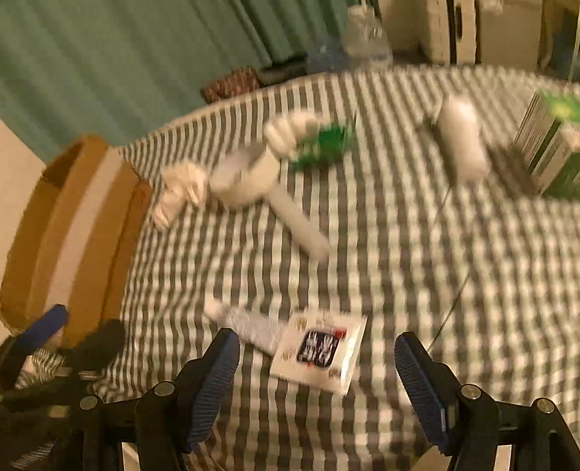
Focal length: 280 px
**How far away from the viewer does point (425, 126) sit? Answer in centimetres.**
It's about 26.3 centimetres away.

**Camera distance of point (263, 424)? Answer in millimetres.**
182 millimetres from the camera.

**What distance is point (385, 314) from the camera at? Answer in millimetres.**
Roughly 193 millimetres.

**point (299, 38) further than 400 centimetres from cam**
No.

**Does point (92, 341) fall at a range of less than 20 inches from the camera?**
Yes.

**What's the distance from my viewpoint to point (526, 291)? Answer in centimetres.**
It's 15.2 centimetres away.

